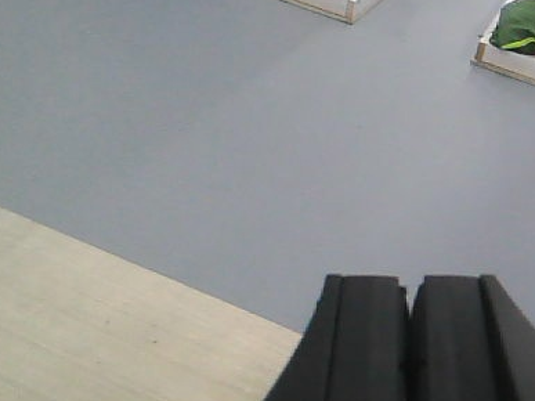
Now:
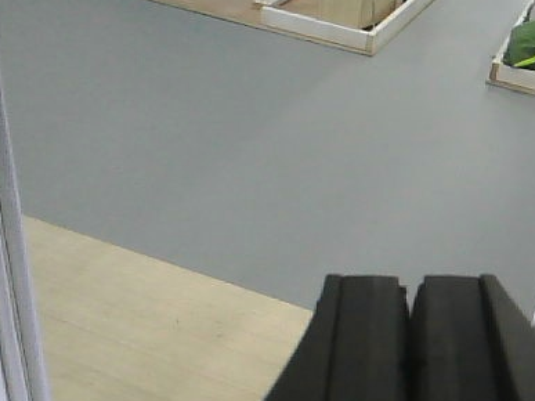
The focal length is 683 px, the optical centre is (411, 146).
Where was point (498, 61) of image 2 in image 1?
[485, 41]
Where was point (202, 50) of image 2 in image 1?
[166, 3]
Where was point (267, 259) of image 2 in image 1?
[217, 251]
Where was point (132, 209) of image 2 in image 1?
[68, 183]
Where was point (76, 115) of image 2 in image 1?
[17, 67]
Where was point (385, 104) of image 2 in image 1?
[361, 79]
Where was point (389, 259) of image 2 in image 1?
[352, 258]
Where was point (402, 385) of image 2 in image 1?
on the gripper
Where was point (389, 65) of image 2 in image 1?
[369, 36]
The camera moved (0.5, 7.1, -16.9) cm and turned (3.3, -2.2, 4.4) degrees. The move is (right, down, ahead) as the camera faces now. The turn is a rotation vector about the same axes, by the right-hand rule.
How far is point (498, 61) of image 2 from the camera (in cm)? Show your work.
Same point in image 1: (485, 41)
Lens distortion: small
Without the rotation = (485, 41) rotated by (-3.3, 2.2, -4.4) degrees = (504, 74)
Disparity in y = 74 - 61 = 13 px
Pixels from centre = 74 - 146 = -72 px
Depth = (focal length · move down - pixels from centre · move ahead) / disparity = (683 · 7.1 - (-72) · (-16.9)) / 13 = (4849.3 - 1216.8) / 13 = 3632.5 / 13 = 279.4 cm
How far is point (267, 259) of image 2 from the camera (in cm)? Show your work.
Same point in image 1: (217, 251)
Lens distortion: small
Without the rotation = (217, 251) rotated by (-3.3, 2.2, -4.4) degrees = (253, 304)
Disparity in y = 304 - 259 = 45 px
Pixels from centre = 304 - 146 = 158 px
Depth = (focal length · move down - pixels from centre · move ahead) / disparity = (683 · 7.1 - 158 · (-16.9)) / 45 = (4849.3 - (-2670.2)) / 45 = 7519.5 / 45 = 167.1 cm
